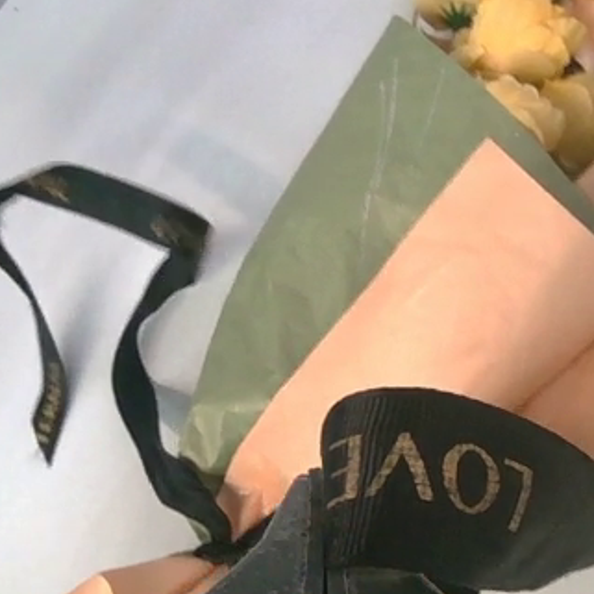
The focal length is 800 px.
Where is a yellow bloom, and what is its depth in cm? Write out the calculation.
Location: (520, 39)
Endpoints: (476, 11), (563, 67)
Apparent size = √((563 - 476)² + (67 - 11)²) = 103 px
Physical size ≈ 4.6 cm
Distance from the camera = focal length × physical size / apparent size = 800 × 4.6 / 103 = 35.7 cm
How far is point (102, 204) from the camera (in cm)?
42.1
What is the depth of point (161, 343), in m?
0.460
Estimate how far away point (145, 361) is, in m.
0.461
